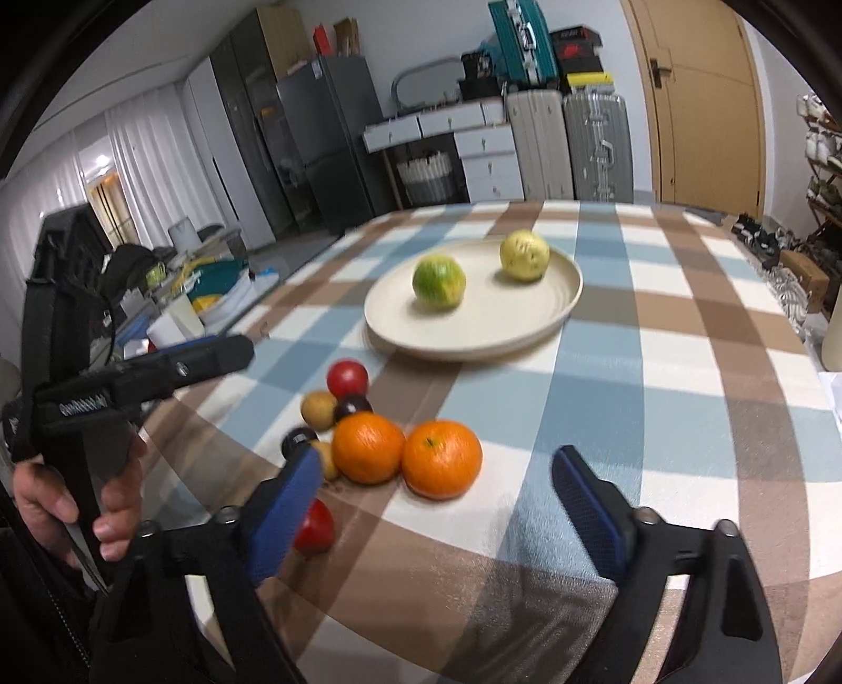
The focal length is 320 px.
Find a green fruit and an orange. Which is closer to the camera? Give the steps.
Green fruit: at (440, 279), depth ~ 26.8 cm
Orange: at (442, 454), depth ~ 15.1 cm
Depths: 15.1 < 26.8
Closer to the camera: orange
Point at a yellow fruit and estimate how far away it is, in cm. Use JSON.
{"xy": [317, 407], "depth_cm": 20.8}
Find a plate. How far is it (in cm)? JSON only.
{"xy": [504, 314], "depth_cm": 27.1}
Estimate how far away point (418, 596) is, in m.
0.125
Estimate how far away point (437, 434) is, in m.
0.158
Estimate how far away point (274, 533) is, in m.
0.073
